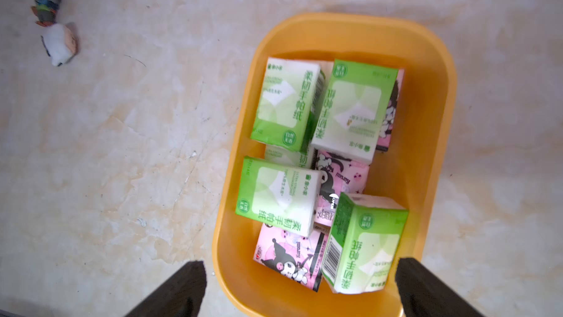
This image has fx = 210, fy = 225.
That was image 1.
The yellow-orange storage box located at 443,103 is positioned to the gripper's right.
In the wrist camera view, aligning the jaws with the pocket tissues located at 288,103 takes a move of 8 millimetres to the left and 46 millimetres up.
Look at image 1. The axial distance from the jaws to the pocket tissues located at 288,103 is 121 millimetres.
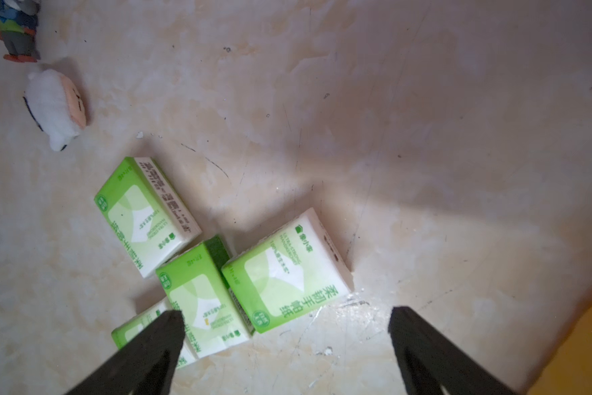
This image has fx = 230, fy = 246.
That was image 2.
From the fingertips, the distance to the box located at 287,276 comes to 47 millimetres.
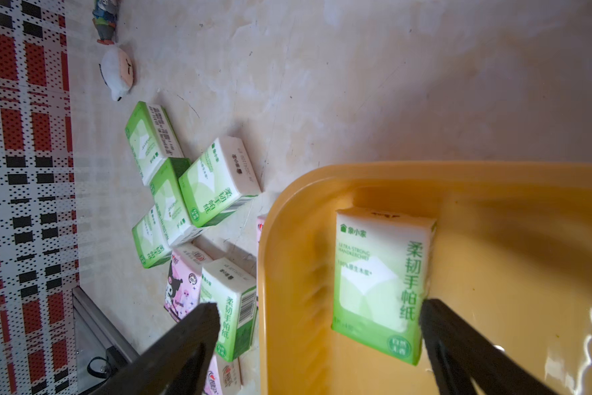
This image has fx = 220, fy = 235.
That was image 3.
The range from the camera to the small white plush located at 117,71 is 282 millimetres.
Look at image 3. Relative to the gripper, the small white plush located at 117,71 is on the left.
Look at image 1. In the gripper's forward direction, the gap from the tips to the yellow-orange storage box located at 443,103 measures 94 millimetres.
